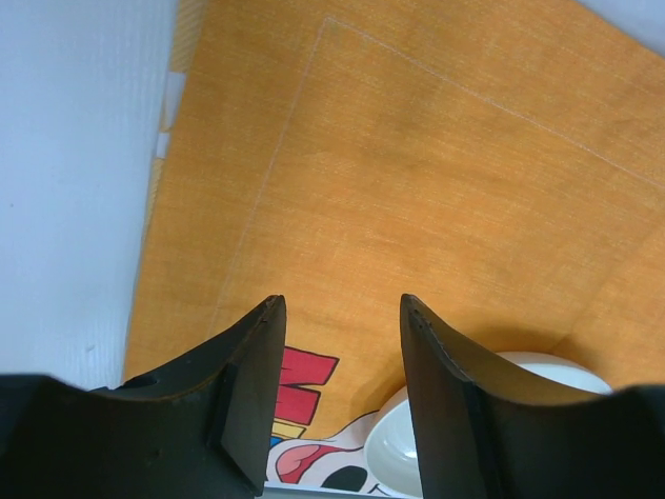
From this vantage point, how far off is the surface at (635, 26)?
roughly 7.0 in
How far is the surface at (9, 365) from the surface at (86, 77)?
roughly 8.3 in
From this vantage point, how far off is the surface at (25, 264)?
roughly 9.0 in
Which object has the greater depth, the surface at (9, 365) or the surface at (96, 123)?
the surface at (9, 365)
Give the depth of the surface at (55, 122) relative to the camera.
roughly 7.4 in
